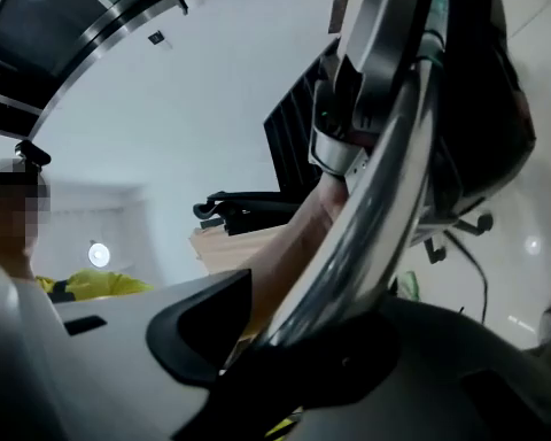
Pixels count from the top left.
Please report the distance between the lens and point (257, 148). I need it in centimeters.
around 219.3 cm
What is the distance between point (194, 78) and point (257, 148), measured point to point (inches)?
around 49.2 in
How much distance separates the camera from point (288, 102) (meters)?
around 1.551 m
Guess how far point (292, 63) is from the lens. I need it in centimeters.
around 108.3 cm
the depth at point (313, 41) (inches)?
around 34.4 in
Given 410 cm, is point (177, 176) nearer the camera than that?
yes
